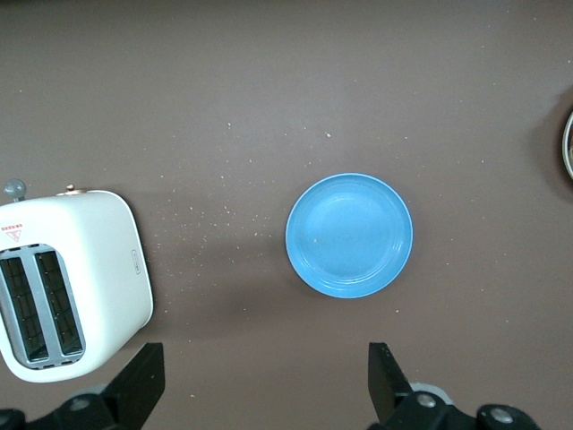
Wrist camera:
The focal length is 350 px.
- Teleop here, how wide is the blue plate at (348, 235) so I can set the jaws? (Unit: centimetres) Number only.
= 19.7
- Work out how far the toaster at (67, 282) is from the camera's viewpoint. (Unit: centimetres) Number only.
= 39.7
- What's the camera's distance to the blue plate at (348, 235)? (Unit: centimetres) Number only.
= 55.4
